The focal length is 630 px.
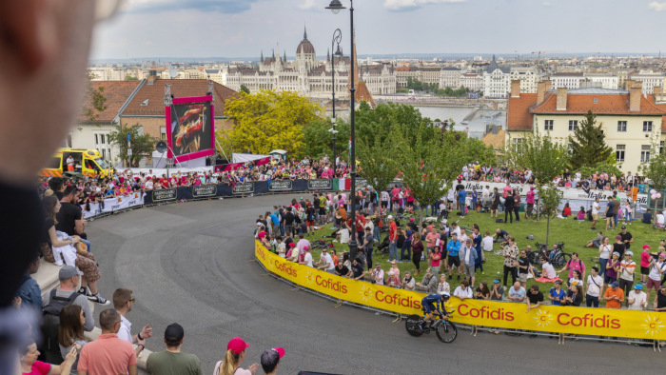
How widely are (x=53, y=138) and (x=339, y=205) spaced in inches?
1050

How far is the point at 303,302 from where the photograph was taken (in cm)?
1870

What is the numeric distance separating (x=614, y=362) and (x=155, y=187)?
82.6 feet

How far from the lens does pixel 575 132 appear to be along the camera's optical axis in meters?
59.2

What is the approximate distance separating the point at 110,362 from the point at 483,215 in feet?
84.8

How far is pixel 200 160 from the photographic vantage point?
1634 inches

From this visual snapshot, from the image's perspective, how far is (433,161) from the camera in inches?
986

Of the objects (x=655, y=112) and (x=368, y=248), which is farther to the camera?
(x=655, y=112)

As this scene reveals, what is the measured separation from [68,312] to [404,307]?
1128 centimetres

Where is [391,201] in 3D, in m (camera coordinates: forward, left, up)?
(30.72, -2.85, -0.67)

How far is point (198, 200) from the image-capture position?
3484 cm

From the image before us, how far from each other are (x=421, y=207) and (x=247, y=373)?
17233 mm

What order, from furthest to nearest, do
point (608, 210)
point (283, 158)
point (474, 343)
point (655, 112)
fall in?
point (655, 112)
point (283, 158)
point (608, 210)
point (474, 343)

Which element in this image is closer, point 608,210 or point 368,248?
point 368,248

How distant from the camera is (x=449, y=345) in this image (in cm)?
1533

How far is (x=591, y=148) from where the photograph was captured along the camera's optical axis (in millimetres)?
56469

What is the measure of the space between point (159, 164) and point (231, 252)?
1840 centimetres

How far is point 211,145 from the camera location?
42312 millimetres

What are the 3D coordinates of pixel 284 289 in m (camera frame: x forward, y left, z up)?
(19.88, 1.54, -3.22)

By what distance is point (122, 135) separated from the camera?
166ft

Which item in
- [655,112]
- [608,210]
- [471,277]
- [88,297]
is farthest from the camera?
[655,112]

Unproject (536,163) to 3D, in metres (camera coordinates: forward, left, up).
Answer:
(27.61, -8.88, 1.06)
